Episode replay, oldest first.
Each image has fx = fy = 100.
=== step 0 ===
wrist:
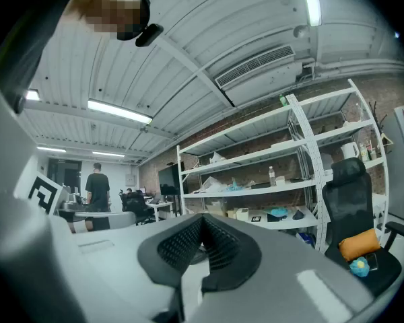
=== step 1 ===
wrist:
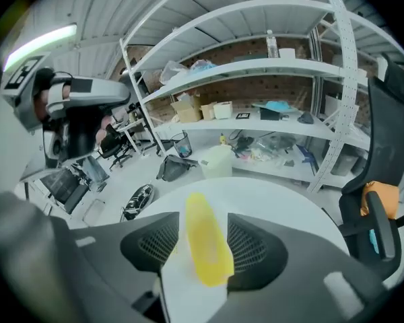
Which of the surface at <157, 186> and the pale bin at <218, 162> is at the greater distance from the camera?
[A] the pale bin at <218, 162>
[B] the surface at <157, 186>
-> [B] the surface at <157, 186>
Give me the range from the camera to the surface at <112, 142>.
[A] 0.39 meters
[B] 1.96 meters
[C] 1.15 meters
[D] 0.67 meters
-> [B] 1.96 meters
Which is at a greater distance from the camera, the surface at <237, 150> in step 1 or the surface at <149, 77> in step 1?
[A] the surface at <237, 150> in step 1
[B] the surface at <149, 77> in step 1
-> [B] the surface at <149, 77> in step 1
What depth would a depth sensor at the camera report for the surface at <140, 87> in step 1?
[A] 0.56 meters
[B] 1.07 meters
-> [B] 1.07 meters
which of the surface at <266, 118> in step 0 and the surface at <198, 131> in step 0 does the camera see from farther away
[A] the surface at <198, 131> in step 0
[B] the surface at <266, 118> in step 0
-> [A] the surface at <198, 131> in step 0
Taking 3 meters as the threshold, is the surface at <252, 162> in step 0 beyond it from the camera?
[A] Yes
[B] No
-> [B] No
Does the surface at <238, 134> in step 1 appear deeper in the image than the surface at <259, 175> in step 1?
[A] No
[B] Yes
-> [B] Yes
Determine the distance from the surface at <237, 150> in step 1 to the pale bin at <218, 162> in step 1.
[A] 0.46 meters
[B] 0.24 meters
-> [A] 0.46 meters
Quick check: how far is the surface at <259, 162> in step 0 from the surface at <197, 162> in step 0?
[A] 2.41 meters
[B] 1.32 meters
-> [B] 1.32 meters
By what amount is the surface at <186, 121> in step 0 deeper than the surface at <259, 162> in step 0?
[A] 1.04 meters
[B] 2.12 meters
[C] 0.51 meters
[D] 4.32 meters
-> [A] 1.04 meters
